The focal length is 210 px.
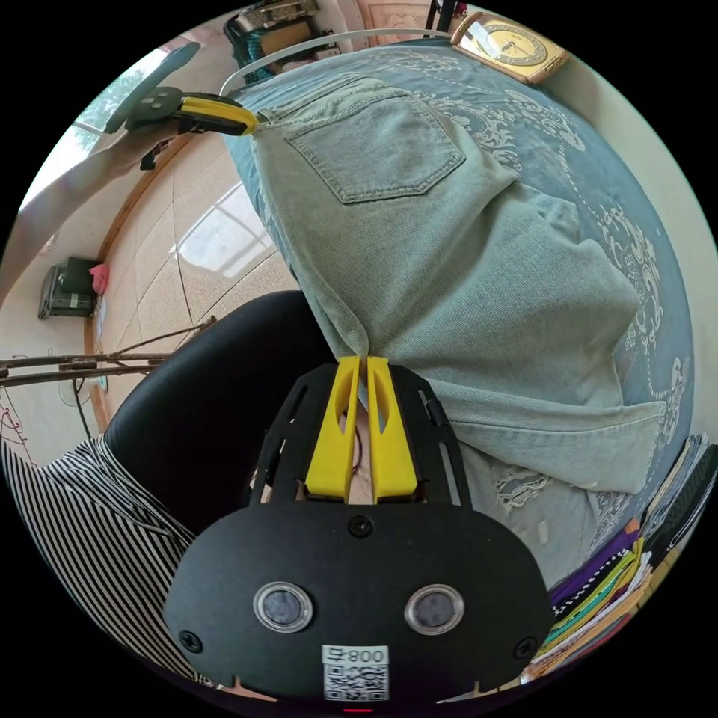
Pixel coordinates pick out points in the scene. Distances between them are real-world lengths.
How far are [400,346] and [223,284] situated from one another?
1215 mm

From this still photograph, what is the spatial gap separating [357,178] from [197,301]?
1.29 m

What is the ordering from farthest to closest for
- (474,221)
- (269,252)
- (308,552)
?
(269,252), (474,221), (308,552)

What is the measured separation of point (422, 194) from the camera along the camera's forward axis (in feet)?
0.70

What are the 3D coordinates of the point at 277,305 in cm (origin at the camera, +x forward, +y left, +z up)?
(25.8, 11.2, 7.9)

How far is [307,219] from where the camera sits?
0.24 m

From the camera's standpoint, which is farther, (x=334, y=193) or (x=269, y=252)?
(x=269, y=252)

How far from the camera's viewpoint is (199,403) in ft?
0.66

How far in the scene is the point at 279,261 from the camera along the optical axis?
941mm

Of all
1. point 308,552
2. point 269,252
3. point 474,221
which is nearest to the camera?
point 308,552

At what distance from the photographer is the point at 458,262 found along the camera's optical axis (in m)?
0.22

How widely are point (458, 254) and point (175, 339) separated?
1.54 m

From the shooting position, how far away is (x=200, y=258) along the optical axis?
1022 mm

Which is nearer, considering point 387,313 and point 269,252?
point 387,313

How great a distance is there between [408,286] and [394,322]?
0.04m

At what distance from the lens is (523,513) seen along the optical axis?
232mm

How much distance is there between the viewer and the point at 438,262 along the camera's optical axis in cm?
21.6

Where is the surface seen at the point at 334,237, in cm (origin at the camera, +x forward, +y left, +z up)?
(23.8, 3.5, 16.2)

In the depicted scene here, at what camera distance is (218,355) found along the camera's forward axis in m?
0.22

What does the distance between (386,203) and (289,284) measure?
2.715 ft

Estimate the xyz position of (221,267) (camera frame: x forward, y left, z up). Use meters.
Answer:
(1.000, 0.831, 0.577)

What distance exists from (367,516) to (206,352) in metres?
0.26

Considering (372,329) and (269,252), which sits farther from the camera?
(269,252)
